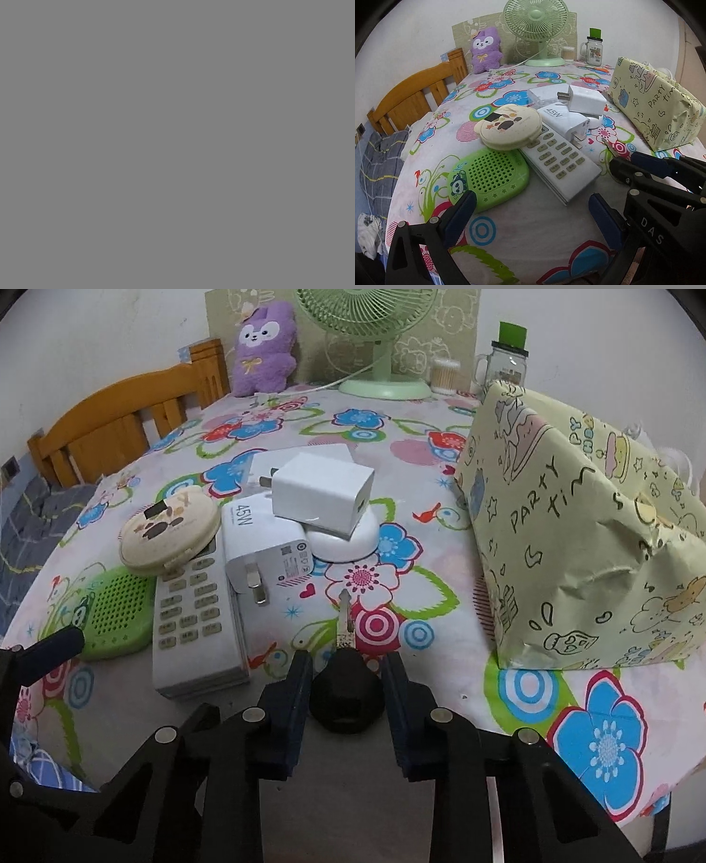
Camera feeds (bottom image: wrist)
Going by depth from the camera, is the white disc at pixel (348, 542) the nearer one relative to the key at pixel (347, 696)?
no

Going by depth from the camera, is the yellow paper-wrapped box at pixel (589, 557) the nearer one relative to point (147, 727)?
yes

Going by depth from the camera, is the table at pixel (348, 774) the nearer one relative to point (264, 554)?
yes

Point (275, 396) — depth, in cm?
It's 45.5 centimeters away.

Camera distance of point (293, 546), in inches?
Roughly 5.8 inches from the viewpoint.

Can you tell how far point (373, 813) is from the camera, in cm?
Maybe 8.5 centimeters.

